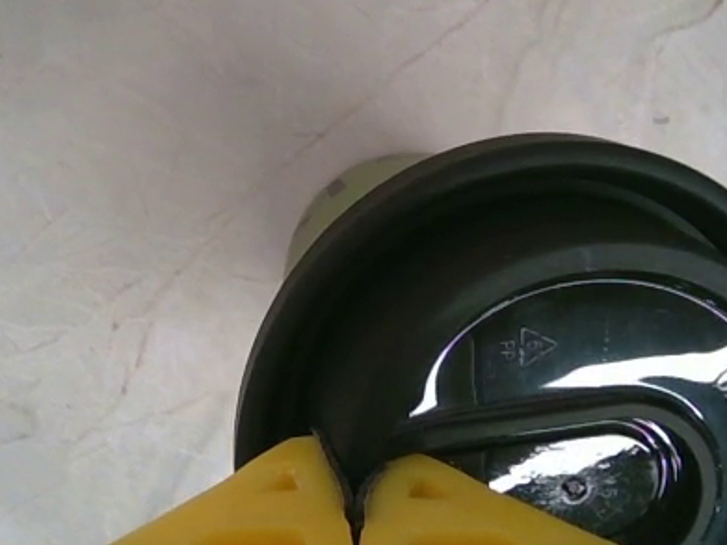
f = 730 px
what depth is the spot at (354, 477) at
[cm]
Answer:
approx. 8.5 centimeters
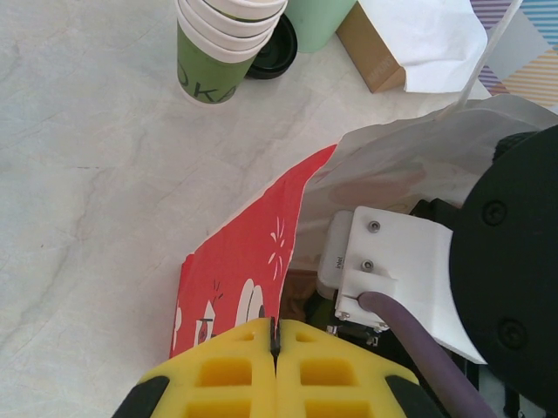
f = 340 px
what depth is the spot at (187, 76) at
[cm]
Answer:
approx. 33.6 centimeters
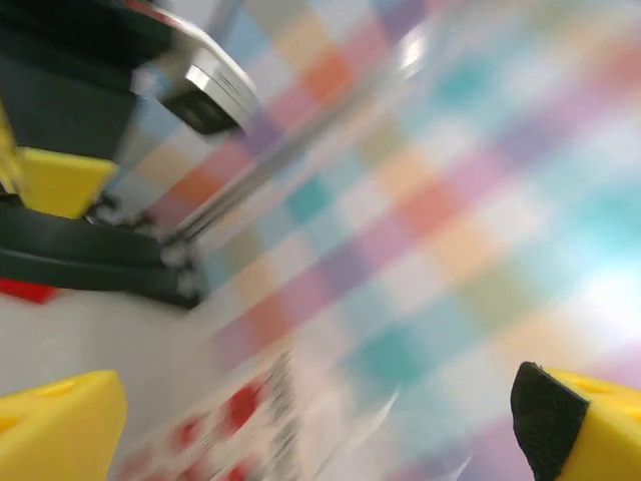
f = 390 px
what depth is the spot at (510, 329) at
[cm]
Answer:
approx. 52.6 centimeters
